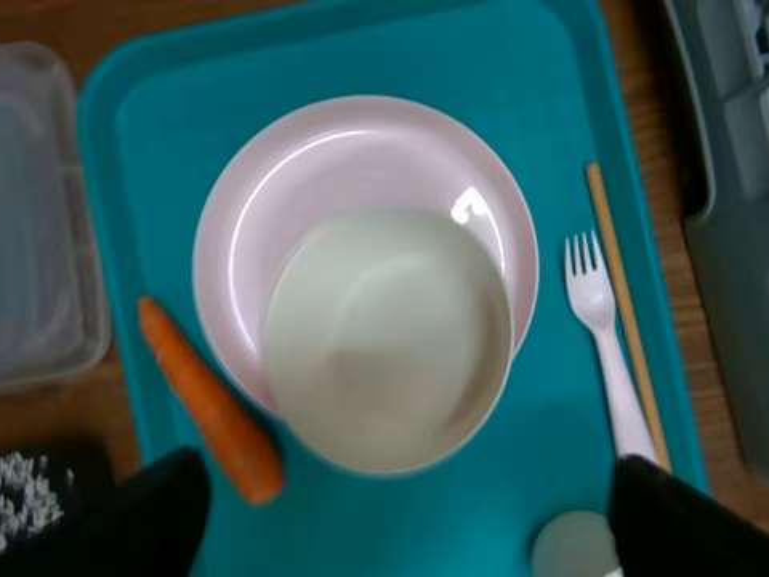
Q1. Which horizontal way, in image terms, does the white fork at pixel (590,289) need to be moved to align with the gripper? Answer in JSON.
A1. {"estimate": "left"}

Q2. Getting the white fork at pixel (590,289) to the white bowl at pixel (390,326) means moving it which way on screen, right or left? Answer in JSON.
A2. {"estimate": "left"}

